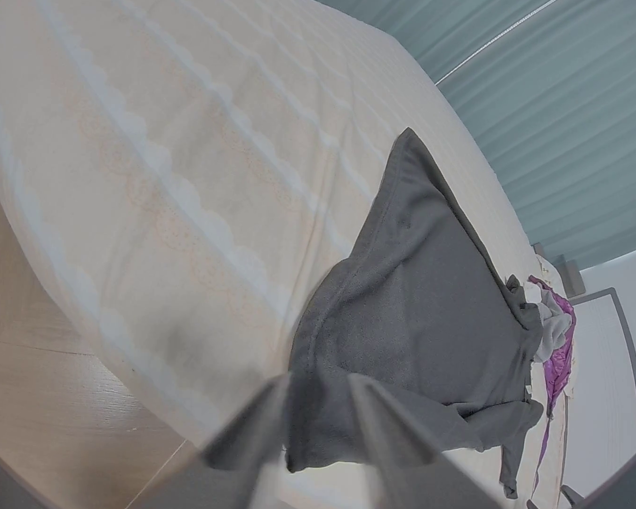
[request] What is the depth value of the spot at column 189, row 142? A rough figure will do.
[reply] I'd say 14 centimeters.
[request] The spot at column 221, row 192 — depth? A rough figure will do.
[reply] The spot at column 221, row 192 sits about 14 centimeters away.
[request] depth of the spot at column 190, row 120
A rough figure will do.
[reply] Depth: 14 centimeters.
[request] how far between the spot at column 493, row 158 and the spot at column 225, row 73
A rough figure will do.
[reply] 171 centimeters
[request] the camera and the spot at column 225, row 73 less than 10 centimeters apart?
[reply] no
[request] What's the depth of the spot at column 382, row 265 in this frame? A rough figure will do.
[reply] Estimated at 20 centimeters.
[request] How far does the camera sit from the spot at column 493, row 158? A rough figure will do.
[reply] The camera is 130 centimeters from the spot at column 493, row 158.
